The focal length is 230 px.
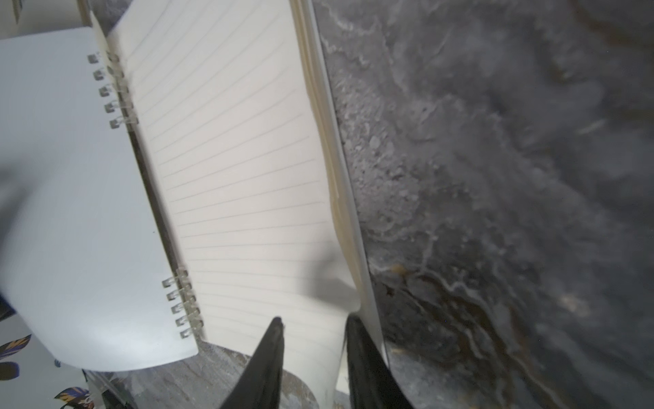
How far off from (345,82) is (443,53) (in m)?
0.031

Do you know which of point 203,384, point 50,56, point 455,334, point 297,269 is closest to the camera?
point 455,334

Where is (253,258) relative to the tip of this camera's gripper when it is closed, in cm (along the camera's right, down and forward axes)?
(-3.5, -2.2, 2.8)

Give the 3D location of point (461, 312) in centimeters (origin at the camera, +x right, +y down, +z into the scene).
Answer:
(4.9, 3.5, 7.8)

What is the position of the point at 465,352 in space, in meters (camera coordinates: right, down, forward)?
(0.052, 0.050, 0.080)

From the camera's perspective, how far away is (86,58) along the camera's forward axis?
139mm

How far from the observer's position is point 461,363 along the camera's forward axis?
0.268 feet

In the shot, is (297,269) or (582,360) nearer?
(582,360)

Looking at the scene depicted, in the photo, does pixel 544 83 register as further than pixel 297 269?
No

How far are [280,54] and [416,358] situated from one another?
123mm

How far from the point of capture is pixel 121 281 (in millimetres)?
154

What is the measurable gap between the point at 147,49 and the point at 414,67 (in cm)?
14.5

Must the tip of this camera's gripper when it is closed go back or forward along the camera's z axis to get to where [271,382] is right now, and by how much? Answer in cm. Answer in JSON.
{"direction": "back", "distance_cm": 2.2}

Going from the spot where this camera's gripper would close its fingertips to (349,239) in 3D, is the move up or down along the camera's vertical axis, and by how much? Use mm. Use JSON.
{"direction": "up", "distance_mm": 36}

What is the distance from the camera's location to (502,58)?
0.197ft

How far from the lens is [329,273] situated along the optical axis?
0.103 m

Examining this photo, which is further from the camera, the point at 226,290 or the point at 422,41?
the point at 226,290

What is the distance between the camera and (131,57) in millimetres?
141

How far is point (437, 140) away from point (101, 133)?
0.185 metres

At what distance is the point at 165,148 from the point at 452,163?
6.12 inches

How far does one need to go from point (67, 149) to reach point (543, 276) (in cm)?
23.3

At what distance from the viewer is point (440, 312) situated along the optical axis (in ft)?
0.268

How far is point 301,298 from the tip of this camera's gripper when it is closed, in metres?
0.022

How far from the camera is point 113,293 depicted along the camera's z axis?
0.505ft

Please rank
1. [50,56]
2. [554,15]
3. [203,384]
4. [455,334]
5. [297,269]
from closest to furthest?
1. [554,15]
2. [455,334]
3. [297,269]
4. [50,56]
5. [203,384]

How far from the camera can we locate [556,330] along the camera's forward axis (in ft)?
0.215

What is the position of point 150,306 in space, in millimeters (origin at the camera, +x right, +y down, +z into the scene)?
(-116, 69, 160)
